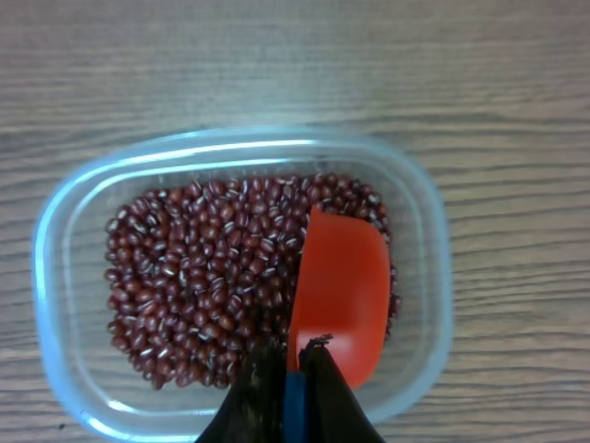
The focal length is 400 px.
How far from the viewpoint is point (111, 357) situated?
18.6 centimetres

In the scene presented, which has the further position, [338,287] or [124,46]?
[124,46]

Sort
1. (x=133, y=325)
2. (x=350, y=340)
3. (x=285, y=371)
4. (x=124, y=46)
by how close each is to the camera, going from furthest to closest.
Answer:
(x=124, y=46) > (x=133, y=325) > (x=350, y=340) > (x=285, y=371)

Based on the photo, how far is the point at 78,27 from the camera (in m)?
0.22

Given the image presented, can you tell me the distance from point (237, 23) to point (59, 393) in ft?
0.64

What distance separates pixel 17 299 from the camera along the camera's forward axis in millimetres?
221

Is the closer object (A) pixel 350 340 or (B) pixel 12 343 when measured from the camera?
(A) pixel 350 340

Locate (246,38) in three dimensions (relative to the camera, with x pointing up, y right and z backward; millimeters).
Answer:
(101, -27, -220)

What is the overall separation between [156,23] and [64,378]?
0.589 ft

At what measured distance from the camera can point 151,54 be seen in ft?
0.71

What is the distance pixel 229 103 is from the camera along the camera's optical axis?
0.22 metres

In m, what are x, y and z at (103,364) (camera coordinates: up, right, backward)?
(-0.066, -0.087, -0.184)

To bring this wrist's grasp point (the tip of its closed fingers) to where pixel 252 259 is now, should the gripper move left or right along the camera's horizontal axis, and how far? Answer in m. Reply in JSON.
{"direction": "left", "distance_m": 0.021}

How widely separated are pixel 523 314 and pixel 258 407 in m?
0.22

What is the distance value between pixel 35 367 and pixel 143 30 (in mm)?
195

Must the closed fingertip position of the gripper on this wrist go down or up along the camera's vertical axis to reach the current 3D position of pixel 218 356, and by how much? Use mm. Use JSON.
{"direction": "down", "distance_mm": 24}

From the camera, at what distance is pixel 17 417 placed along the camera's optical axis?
224 mm

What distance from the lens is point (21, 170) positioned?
218 millimetres

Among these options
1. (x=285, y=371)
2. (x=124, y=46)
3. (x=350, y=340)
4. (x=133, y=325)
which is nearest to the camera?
(x=285, y=371)

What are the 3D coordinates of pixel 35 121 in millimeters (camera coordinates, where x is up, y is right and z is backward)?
(54, -141, -217)

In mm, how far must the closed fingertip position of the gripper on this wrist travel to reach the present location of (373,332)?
32

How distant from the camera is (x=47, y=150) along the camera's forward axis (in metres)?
0.22

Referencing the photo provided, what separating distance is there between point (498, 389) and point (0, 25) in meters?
0.35

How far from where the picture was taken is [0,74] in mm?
215

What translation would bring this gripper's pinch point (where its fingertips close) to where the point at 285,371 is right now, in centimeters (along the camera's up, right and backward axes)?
(0.5, -0.3, 1.6)

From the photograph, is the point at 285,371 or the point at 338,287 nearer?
the point at 285,371

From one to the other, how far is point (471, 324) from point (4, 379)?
26.7 cm
